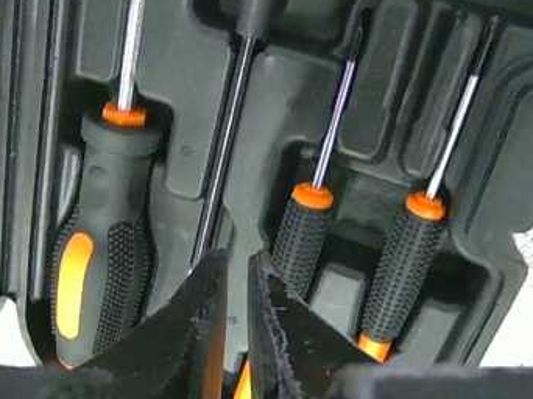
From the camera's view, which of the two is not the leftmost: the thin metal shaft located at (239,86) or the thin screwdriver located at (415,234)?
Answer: the thin screwdriver
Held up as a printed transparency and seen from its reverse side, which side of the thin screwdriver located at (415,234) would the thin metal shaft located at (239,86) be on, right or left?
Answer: right
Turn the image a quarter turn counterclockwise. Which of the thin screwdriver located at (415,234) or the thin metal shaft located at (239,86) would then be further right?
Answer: the thin screwdriver
